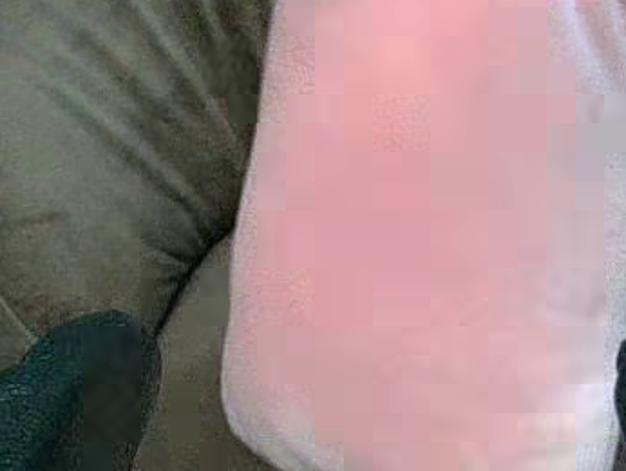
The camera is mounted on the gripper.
<question>Tell me how far into the scene the pink pillow at pixel (460, 225) sits, measured from the camera.</question>
<answer>around 13.5 inches</answer>
<question>Is the spot at pixel (250, 259) more distant from the camera than 9.4 inches?</question>
<answer>yes</answer>
<question>distance camera the spot at pixel (143, 140)</question>
<answer>around 24.6 inches</answer>
<question>What is the distance between the camera and the spot at pixel (407, 236)?</question>
<answer>around 13.9 inches</answer>
<question>What's the distance to the spot at pixel (245, 424) from the camera position?</question>
<answer>around 17.7 inches</answer>
